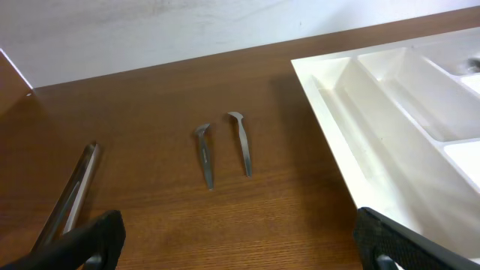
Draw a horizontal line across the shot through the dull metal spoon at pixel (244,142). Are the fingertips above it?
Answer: no
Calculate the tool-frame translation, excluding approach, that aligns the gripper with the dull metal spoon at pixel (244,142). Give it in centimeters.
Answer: right 0.4 and down 8.5
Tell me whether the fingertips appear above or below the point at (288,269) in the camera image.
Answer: above
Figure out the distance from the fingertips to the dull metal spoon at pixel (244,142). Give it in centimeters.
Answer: 24.2
